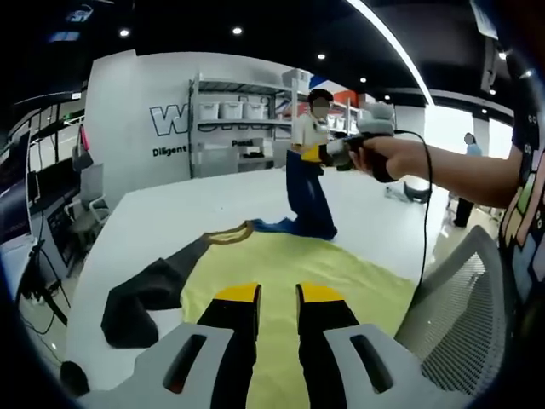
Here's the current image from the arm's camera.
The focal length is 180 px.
What distance is the surface at x=312, y=129 from the camera at (m)?
1.65 metres
Estimate depth: the surface at x=194, y=182. Report lengths in m.
0.99 metres
Camera distance of the surface at x=246, y=67 (m)?
2.51 metres
Range to the surface at x=238, y=129 (m)?
2.81 metres
